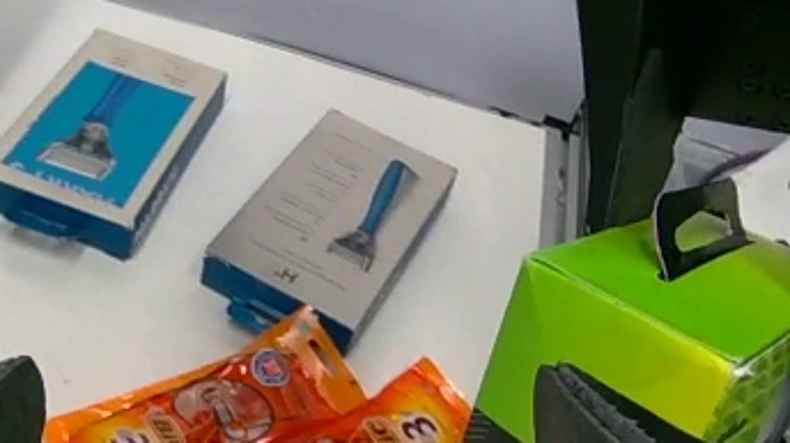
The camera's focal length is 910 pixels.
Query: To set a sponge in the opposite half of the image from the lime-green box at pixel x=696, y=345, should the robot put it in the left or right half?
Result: Left.
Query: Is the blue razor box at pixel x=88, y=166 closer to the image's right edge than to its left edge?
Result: No.
